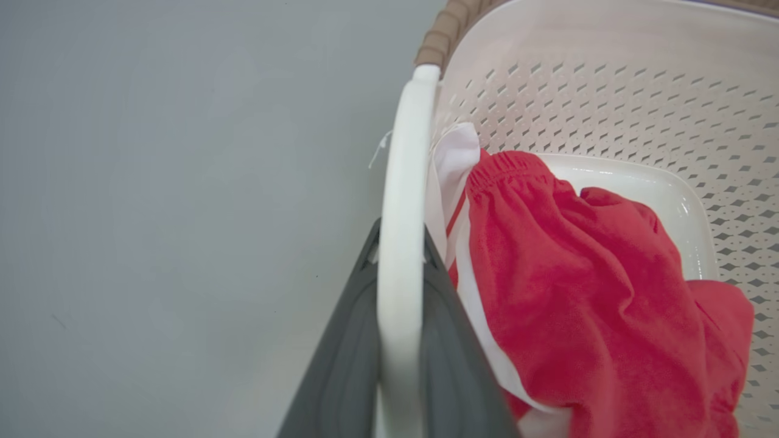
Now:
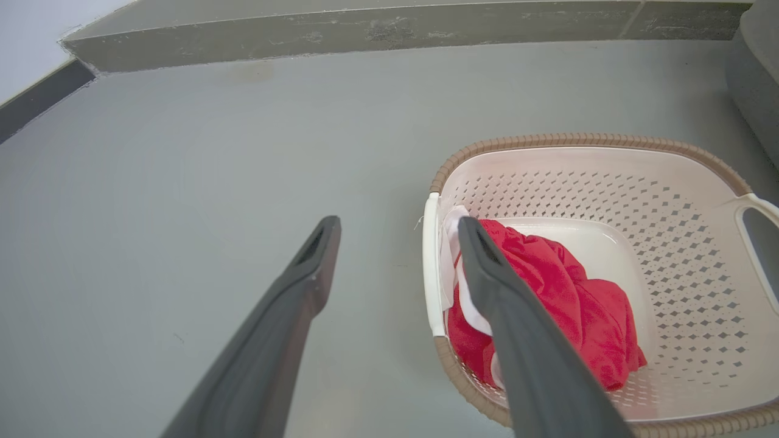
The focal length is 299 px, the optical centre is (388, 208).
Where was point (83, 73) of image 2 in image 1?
out of view
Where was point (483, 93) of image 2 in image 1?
out of view
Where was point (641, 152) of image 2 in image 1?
out of view
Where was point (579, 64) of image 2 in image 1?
out of view
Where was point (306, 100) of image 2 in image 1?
out of view
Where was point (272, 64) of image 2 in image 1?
out of view
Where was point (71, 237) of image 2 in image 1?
out of view
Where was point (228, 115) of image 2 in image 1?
out of view
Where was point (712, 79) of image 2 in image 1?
out of view
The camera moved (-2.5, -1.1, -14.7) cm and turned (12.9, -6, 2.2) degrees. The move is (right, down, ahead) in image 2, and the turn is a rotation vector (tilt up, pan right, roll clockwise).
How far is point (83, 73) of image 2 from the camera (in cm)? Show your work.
Same point in image 1: out of view, so can't triangulate
Depth ≈ 53.7 cm
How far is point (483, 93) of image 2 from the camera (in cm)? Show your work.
Same point in image 1: out of view, so can't triangulate
Depth ≈ 48.5 cm
